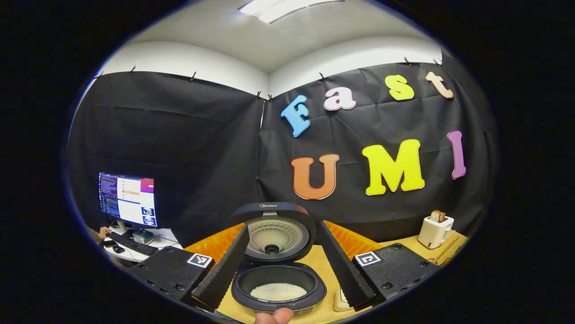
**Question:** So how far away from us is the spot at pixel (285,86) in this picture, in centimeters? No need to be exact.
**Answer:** 136 centimeters

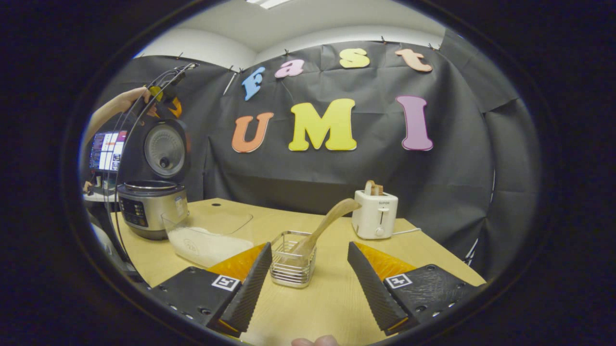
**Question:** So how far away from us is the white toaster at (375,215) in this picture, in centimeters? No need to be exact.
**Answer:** 47 centimeters

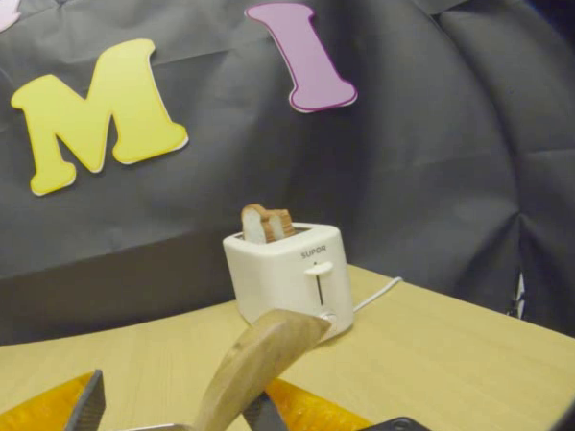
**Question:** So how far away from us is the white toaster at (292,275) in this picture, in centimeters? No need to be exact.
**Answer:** 40 centimeters

